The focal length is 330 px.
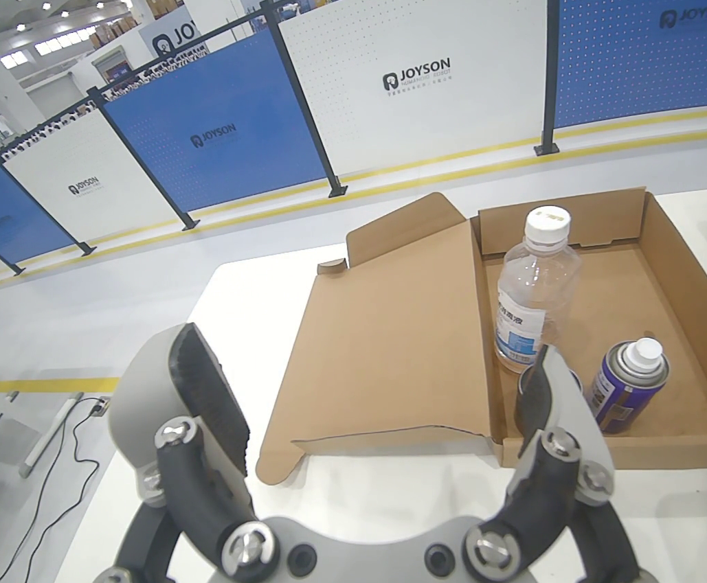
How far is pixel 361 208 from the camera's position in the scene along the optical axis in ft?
7.494

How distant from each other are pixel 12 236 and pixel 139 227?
68.29 inches

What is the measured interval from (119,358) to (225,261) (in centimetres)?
88.7

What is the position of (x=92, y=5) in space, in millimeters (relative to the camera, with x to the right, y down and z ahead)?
(-2594, -2853, 3332)

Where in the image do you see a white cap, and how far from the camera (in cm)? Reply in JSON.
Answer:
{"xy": [547, 226], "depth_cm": 23.3}

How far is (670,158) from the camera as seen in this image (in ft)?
5.570

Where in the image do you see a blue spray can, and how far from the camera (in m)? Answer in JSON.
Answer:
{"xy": [626, 382], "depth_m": 0.221}

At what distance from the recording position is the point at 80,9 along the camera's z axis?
3.365m

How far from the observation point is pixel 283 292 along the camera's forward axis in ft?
1.909

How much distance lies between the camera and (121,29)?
3147mm

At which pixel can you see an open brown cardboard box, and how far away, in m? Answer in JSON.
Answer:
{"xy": [644, 443], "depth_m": 0.214}

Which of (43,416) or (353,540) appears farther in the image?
(43,416)

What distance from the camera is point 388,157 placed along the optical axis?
7.933 feet

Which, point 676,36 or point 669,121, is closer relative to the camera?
point 676,36

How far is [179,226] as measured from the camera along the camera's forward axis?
3076mm

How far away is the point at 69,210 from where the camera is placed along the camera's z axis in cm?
325.9

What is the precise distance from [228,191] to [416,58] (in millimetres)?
1714

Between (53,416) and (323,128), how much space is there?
2399 millimetres

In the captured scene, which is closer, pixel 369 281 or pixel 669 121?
pixel 369 281

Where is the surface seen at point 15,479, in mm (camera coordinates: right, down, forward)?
(-1729, 938, 1514)
